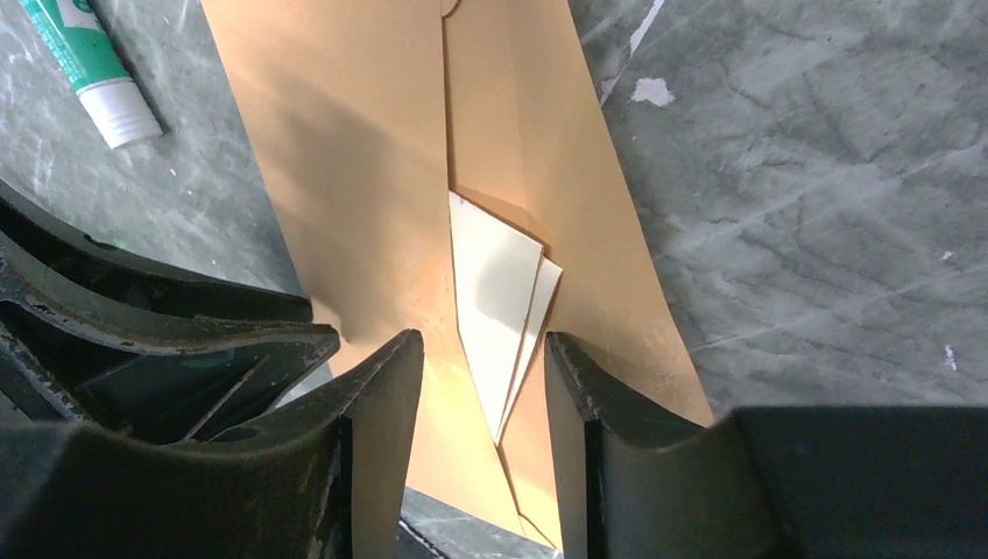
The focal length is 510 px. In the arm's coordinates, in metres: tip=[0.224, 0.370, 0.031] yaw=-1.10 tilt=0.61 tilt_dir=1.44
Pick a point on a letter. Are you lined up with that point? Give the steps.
Letter: at (494, 290)
Going straight down, the gripper lands at: (510, 314)
Error right in the image ~ -0.005 m
Error up in the image ~ 0.007 m
Image right, in the arm's axes = (cos(yaw), sin(yaw)) = (cos(-1.10), sin(-1.10)) = (0.454, -0.891)
Image up, in the arm's axes = (-sin(yaw), cos(yaw)) = (0.891, 0.454)
Move = error right * image right + error up * image up = -0.005 * (0.454, -0.891) + 0.007 * (0.891, 0.454) = (0.004, 0.008) m
Goal = tip + move = (0.224, 0.370) + (0.004, 0.008) = (0.228, 0.378) m
Distance to move = sqrt(0.004**2 + 0.008**2) = 0.009 m
Lined up (within 0.02 m)? 0.009 < 0.02, so yes
